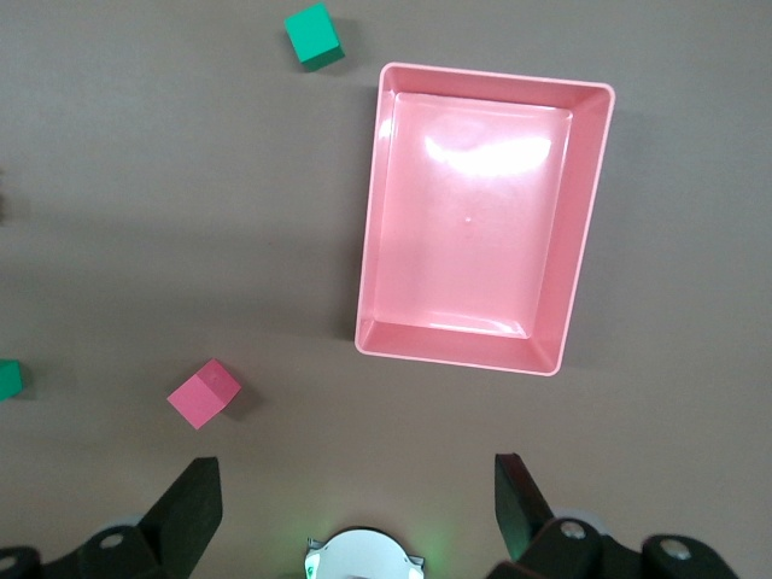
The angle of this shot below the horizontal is 76°.
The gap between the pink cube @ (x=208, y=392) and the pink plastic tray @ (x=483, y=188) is 0.21 meters.
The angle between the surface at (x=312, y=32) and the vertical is 89°.
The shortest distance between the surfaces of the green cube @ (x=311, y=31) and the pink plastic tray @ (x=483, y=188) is 0.06 meters.
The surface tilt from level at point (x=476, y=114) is 1°.
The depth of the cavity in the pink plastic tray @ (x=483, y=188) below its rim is 0.09 meters.
